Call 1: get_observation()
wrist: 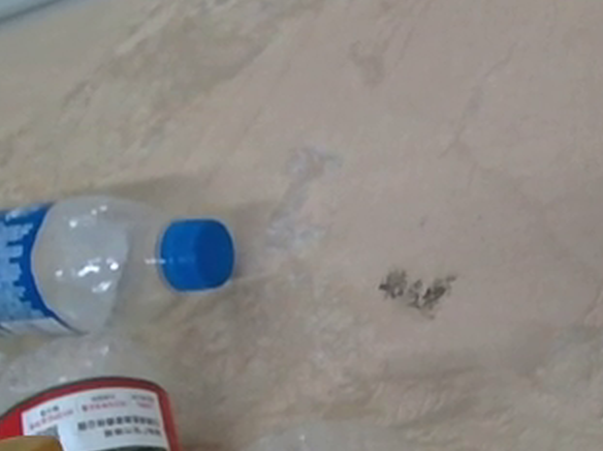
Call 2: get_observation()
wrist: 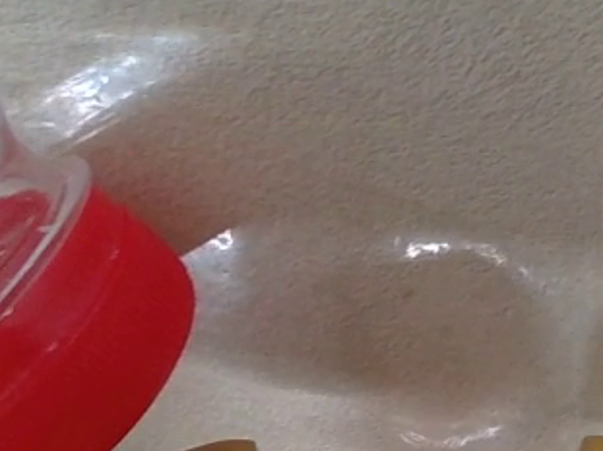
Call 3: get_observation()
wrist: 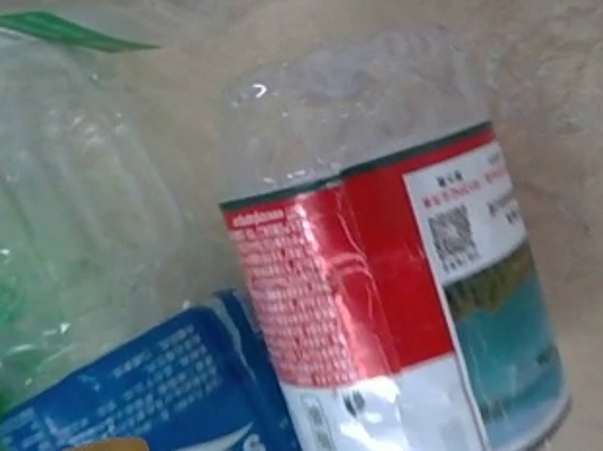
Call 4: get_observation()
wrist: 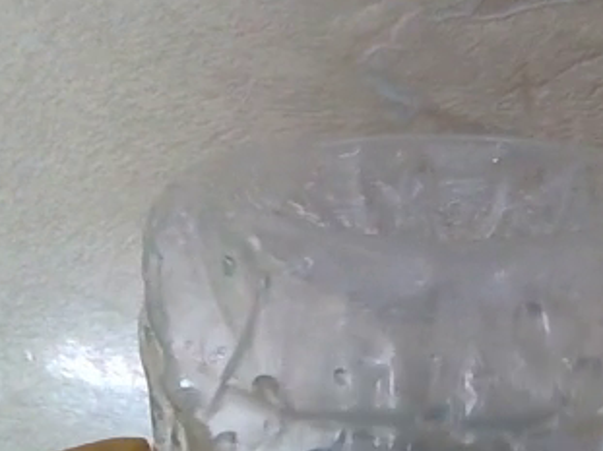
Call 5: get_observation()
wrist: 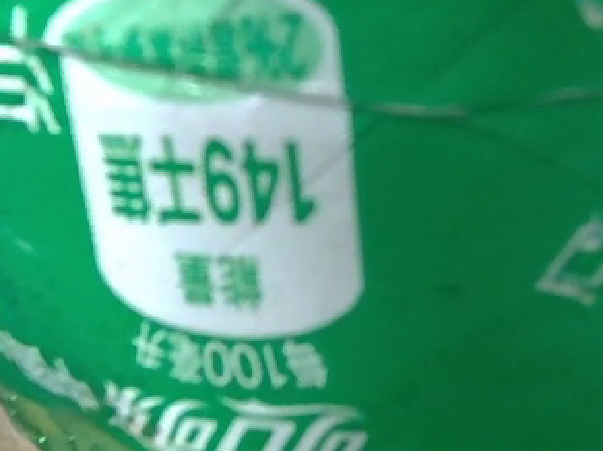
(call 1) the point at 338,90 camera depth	38.0 cm
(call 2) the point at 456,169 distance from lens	8.4 cm
